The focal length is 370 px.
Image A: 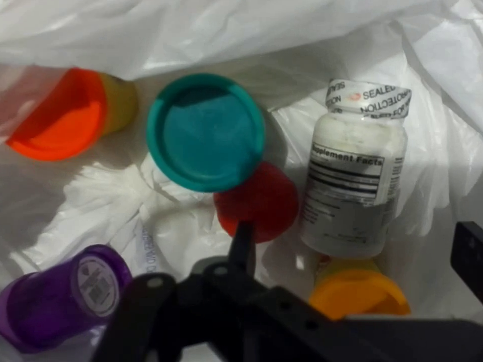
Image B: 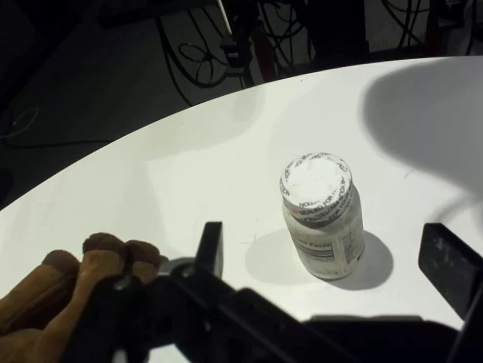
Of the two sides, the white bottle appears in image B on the right.
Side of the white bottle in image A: right.
